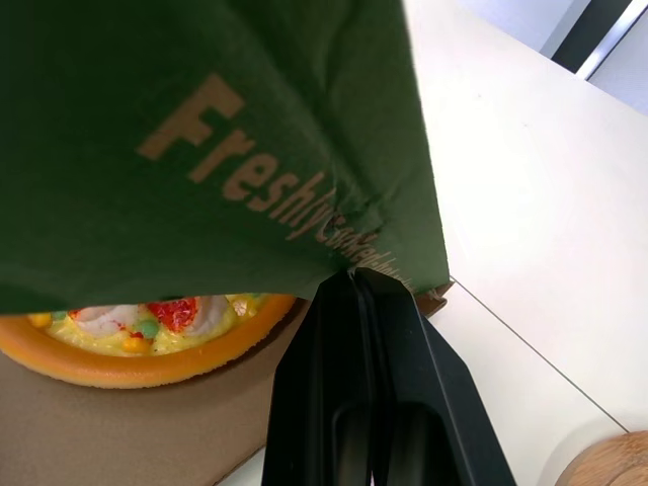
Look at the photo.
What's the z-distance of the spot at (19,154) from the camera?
about 46 mm
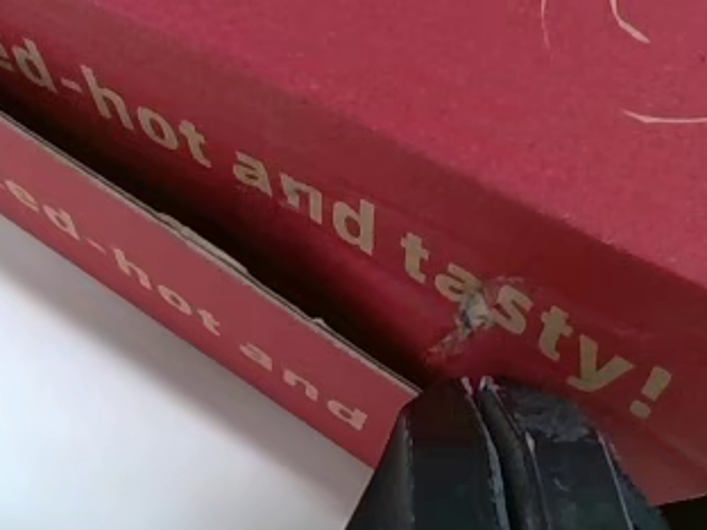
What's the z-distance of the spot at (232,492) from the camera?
about 162 mm
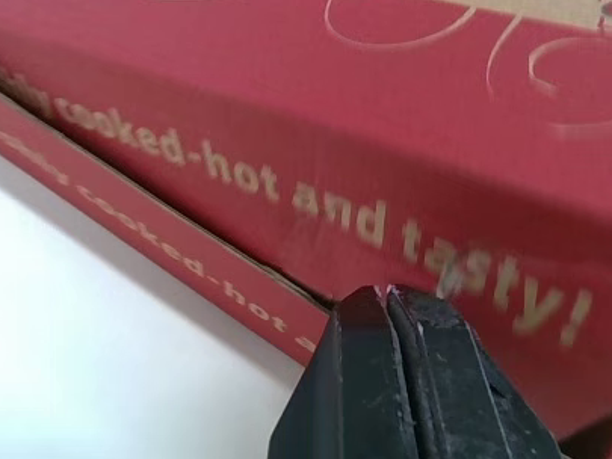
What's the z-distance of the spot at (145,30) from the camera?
about 122 mm
